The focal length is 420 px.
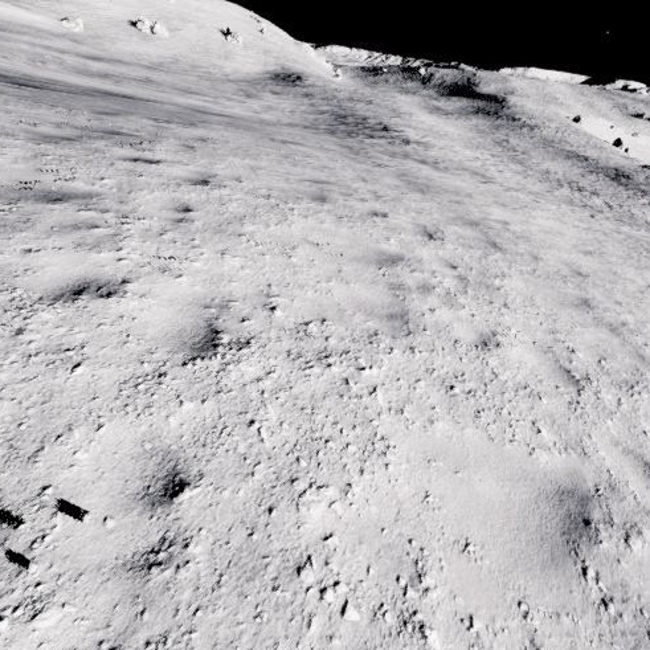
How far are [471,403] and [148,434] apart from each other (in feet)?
8.94

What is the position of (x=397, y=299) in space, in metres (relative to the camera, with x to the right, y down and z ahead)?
(0.91, -0.30, 5.20)

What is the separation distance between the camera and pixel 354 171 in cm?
1255

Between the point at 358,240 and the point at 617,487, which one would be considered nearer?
the point at 617,487

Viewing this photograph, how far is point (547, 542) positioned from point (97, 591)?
8.76 ft

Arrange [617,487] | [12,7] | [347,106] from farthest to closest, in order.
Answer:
[12,7] → [347,106] → [617,487]

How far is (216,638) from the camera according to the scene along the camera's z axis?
72.4 inches

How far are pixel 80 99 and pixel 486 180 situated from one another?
22.4 m

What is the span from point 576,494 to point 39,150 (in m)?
7.40

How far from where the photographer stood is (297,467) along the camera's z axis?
2.71m

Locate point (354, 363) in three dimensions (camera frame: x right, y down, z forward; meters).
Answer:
(0.27, 0.35, 3.83)

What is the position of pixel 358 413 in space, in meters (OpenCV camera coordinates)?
(0.27, 0.70, 3.29)

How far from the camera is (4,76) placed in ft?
58.6

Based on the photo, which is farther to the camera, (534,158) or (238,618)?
(534,158)

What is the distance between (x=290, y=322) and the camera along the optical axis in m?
4.09

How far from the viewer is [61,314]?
330cm

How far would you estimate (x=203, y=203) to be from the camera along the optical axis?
5.98 meters

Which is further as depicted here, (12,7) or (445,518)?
(12,7)

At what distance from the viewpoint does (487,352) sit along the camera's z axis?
189 inches

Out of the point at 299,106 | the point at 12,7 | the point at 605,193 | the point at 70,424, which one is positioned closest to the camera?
the point at 70,424

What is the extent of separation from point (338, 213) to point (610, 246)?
12785mm

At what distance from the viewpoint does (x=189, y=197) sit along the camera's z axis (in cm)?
600

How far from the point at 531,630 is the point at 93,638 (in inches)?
85.3
